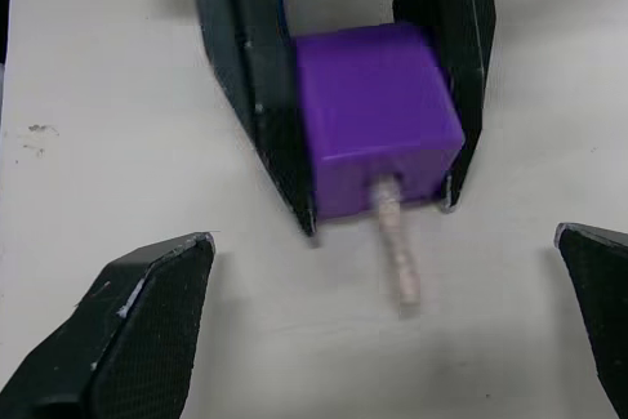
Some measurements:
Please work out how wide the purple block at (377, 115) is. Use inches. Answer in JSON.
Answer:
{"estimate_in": 1.1}
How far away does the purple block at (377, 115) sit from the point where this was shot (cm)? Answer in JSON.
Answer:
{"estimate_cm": 9.7}
